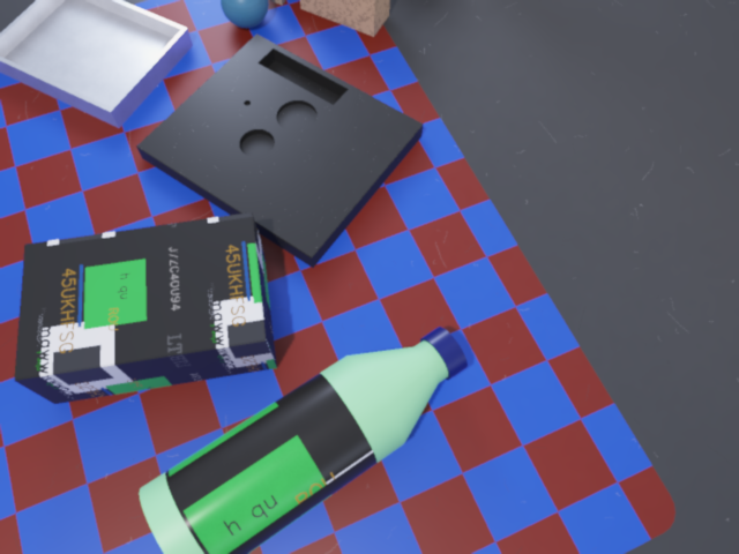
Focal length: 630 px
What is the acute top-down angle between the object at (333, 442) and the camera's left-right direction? 34°
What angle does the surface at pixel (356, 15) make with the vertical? 0°
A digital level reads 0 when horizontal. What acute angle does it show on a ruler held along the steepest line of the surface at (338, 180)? 0°
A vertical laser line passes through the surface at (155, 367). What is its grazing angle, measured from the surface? 0°
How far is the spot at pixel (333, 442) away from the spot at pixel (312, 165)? 21.4 cm
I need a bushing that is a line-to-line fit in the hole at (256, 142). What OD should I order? 2.6 cm
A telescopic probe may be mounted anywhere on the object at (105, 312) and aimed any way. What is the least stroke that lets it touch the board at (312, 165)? 0.9 cm
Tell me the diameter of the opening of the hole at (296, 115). 3.1 cm
